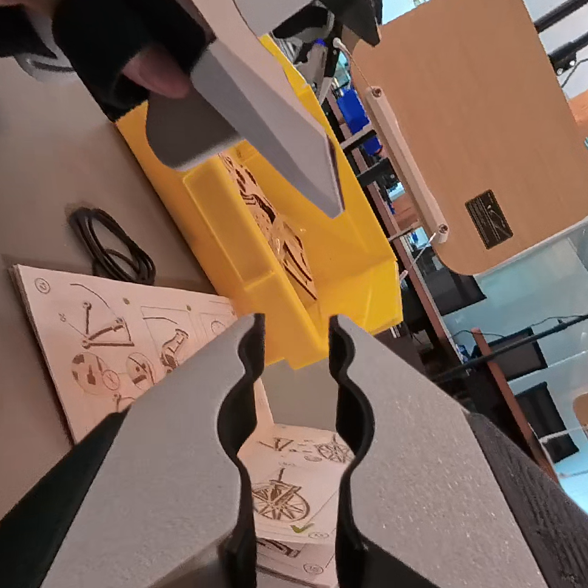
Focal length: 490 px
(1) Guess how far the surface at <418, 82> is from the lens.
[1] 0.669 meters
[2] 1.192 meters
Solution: [1]
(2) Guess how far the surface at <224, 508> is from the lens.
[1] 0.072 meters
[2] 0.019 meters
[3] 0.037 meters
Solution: [1]
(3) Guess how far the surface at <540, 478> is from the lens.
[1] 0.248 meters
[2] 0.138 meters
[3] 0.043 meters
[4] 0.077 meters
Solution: [4]
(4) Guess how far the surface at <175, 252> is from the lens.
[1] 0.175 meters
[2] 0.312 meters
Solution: [2]
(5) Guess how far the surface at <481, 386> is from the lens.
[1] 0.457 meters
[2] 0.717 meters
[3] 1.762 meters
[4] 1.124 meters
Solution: [3]
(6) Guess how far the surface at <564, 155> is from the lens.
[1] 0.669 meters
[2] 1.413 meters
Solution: [1]
